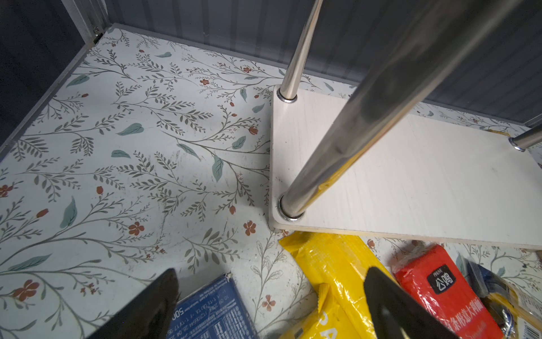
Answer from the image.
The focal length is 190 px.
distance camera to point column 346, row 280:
21 cm
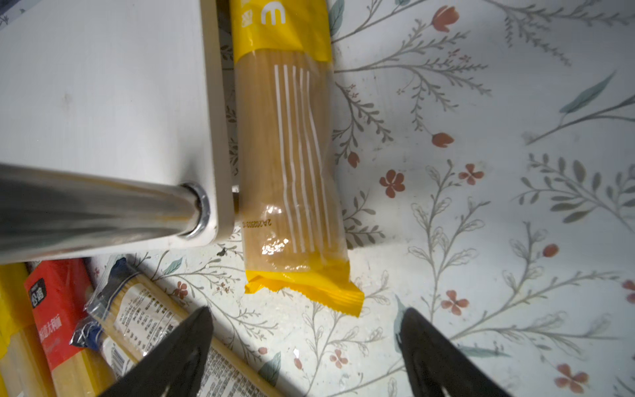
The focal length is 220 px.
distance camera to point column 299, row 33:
15 cm
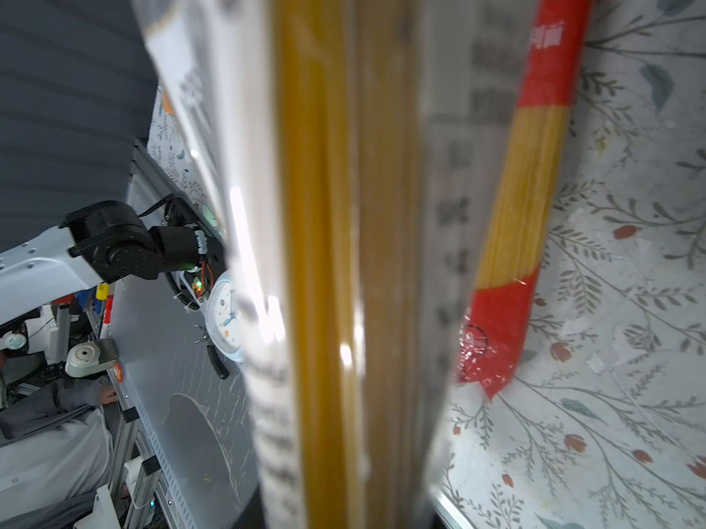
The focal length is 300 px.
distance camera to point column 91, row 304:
81 cm
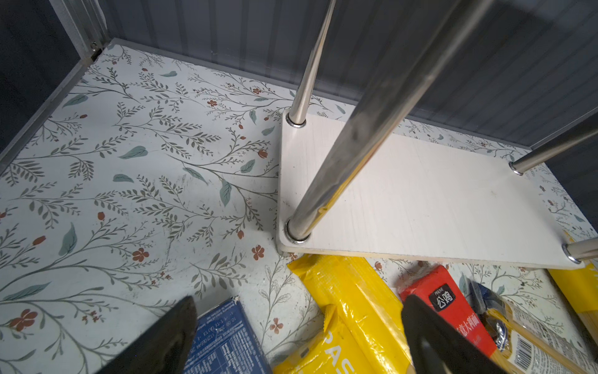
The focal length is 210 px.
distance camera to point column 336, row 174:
13 cm
